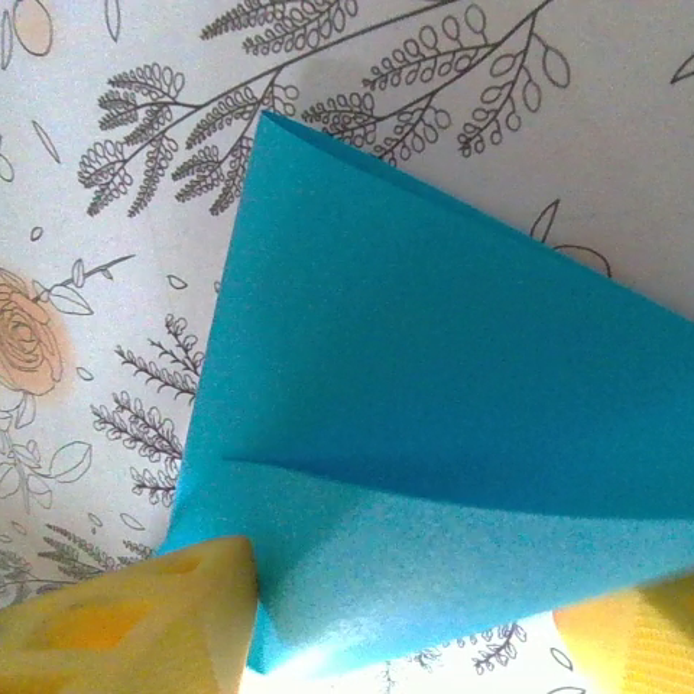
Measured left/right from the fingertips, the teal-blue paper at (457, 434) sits 0.5 centimeters to the right.
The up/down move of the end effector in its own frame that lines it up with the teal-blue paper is 2.6 centimeters up.
